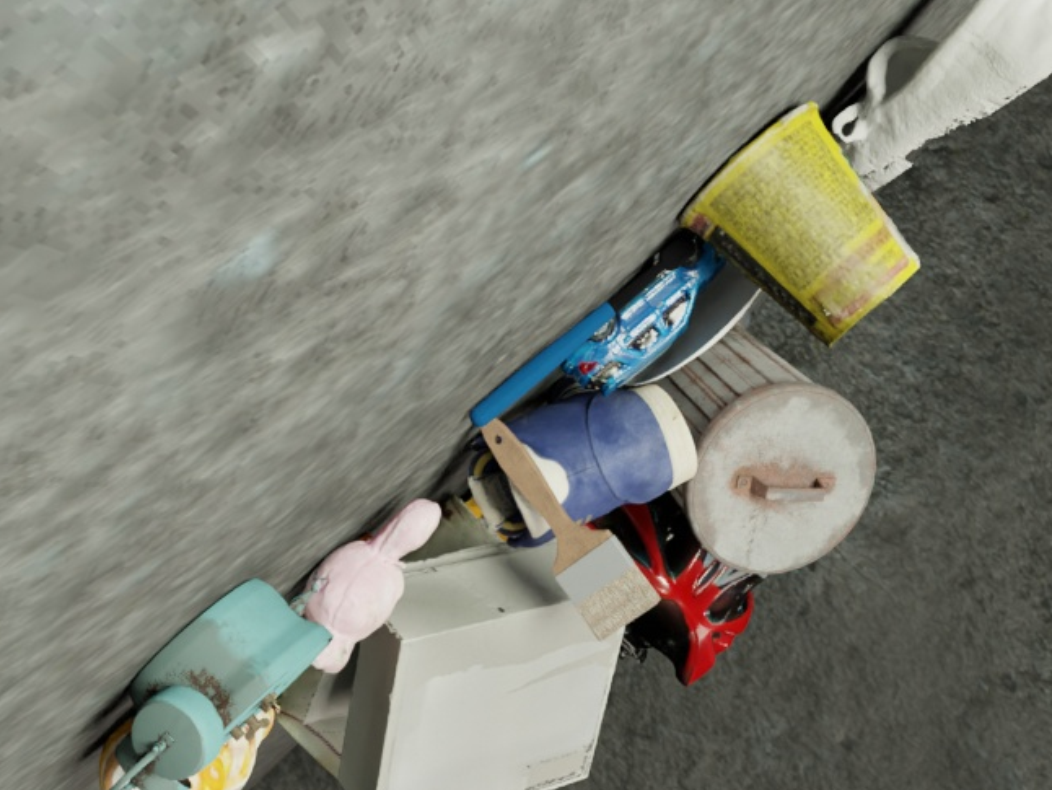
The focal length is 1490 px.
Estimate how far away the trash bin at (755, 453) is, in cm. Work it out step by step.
Opposite edges: (743, 330), (744, 573)
Real size across the line of sight: about 16.6 cm
Size in pixels = sqrt((744 - 743)^2 + (573 - 330)^2) = 243 px
Depth = focal length * real size / size in pixels = 1490 * 16.6 / 243 = 101.8 cm
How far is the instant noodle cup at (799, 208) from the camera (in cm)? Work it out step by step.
Opposite edges: (737, 151), (873, 309)
Real size across the line of sight: about 11.3 cm
Size in pixels = sqrt((873 - 737)^2 + (309 - 151)^2) = 208 px
Depth = focal length * real size / size in pixels = 1490 * 11.3 / 208 = 80.9 cm
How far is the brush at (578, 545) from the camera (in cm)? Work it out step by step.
Opposite edges: (485, 425), (633, 621)
Real size across the line of sight: about 13.8 cm
Size in pixels = sqrt((633 - 485)^2 + (621 - 425)^2) = 246 px
Depth = focal length * real size / size in pixels = 1490 * 13.8 / 246 = 83.6 cm
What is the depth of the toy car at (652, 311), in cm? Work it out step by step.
Opposite edges: (710, 245), (574, 387)
Real size across the line of sight: about 11.7 cm
Size in pixels = sqrt((710 - 574)^2 + (387 - 245)^2) = 197 px
Depth = focal length * real size / size in pixels = 1490 * 11.7 / 197 = 88.5 cm
